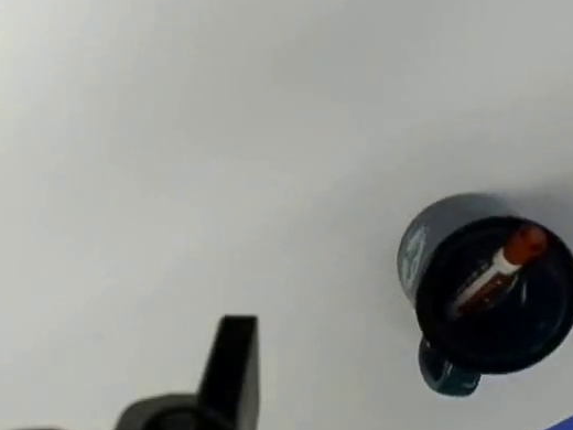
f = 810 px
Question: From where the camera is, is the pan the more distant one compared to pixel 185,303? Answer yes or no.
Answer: This image doesn't seem to have a pan in it.

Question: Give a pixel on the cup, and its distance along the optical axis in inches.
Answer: 433,243, 20 inches

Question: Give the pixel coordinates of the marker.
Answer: 499,273

